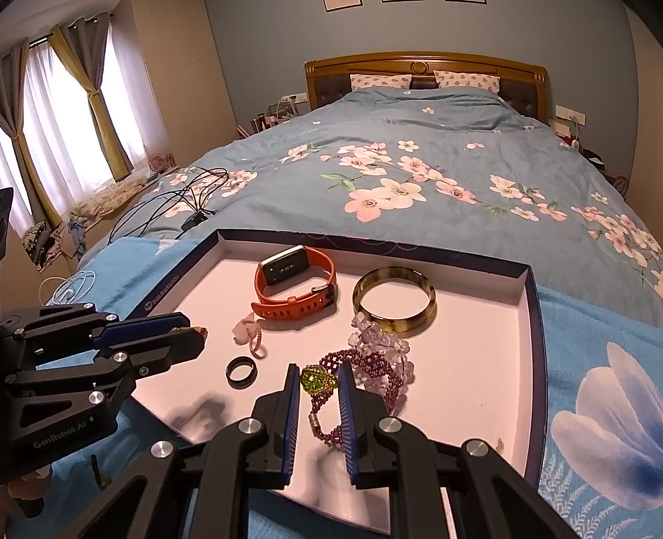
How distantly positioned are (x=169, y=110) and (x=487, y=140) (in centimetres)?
235.4

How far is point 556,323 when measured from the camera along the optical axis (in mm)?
166

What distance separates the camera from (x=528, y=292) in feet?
0.561

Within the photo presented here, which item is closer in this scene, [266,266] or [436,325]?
[436,325]

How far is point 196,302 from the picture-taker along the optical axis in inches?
9.70

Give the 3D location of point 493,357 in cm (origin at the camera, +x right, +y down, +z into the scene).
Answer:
(10.7, 5.4, 15.9)

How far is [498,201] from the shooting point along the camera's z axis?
504mm

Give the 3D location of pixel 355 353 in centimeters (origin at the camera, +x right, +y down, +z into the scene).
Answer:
(1.5, 5.0, 16.6)

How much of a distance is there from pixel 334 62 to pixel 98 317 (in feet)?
7.739

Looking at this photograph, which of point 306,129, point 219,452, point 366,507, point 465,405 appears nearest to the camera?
point 219,452

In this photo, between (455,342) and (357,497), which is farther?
(455,342)

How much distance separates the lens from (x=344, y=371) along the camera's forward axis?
110 millimetres

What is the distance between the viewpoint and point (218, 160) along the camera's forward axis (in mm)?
1077

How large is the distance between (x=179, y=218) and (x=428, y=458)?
790 mm

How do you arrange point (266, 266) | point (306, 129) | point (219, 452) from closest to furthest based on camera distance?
point (219, 452) → point (266, 266) → point (306, 129)

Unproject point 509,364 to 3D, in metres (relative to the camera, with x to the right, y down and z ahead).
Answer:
(0.117, 0.058, 0.152)

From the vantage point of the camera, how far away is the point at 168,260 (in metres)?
0.313

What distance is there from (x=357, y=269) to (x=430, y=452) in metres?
0.183

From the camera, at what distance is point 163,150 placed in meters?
2.069

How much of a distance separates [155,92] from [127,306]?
243.5 cm

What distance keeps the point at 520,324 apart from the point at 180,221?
29.66 inches

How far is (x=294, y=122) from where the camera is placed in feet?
4.564

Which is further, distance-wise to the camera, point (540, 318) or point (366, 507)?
point (540, 318)
